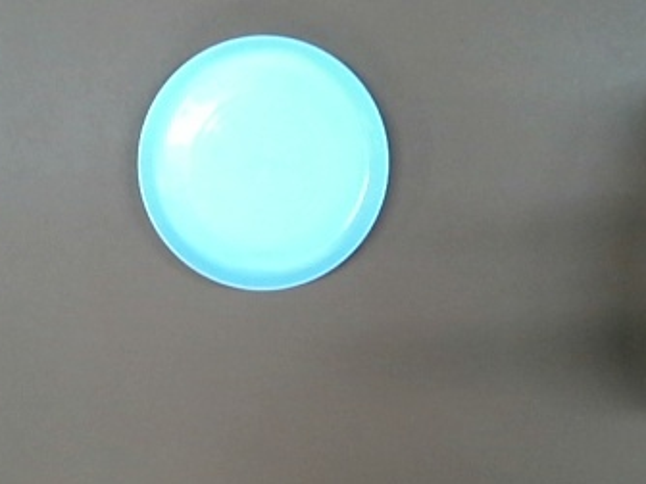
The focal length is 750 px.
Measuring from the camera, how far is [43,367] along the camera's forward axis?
1.915ft

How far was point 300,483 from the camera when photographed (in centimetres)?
60.2

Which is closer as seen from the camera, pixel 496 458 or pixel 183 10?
pixel 183 10

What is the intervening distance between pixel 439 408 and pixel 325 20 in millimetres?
311

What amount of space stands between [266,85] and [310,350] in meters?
0.206

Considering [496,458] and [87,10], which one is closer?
[87,10]

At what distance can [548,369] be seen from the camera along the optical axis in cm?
59.8

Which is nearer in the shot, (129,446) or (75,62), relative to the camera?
(75,62)

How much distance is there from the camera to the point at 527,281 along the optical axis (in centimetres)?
58.9

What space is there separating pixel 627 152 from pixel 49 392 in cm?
48.7

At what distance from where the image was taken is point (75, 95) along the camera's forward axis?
56.0cm

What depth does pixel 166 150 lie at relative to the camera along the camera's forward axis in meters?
0.556

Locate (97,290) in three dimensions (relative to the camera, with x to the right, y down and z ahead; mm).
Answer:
(-180, 39, 578)

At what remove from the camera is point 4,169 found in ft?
1.852

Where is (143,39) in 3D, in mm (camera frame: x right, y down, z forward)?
(-135, -151, 557)

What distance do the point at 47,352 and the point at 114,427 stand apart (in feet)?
0.271

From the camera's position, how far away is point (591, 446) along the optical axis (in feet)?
1.988

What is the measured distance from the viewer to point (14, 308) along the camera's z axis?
0.577 metres

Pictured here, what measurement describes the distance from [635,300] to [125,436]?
41.7 centimetres

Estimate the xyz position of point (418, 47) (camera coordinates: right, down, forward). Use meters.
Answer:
(0.068, -0.142, 0.566)

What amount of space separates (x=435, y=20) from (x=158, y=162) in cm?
22.8
